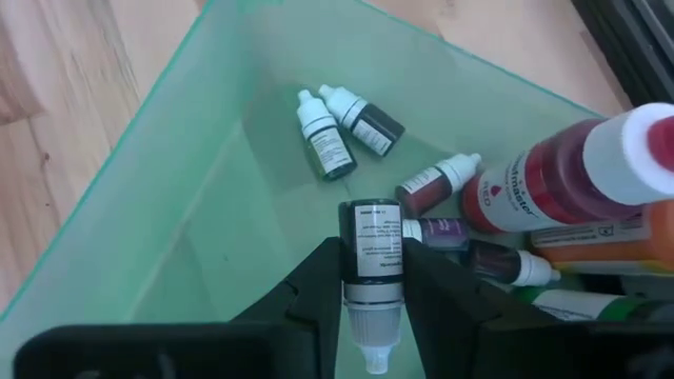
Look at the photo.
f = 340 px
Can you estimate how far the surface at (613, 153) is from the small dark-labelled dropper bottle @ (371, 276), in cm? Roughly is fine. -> They're about 8 cm apart.
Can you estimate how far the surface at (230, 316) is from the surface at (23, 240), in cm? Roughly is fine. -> They're about 10 cm apart.
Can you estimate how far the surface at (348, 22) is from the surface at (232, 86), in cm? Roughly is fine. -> They're about 6 cm apart.
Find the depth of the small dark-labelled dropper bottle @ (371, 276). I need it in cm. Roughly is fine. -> About 9 cm from the camera.
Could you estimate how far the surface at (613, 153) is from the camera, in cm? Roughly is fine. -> It's about 10 cm away.
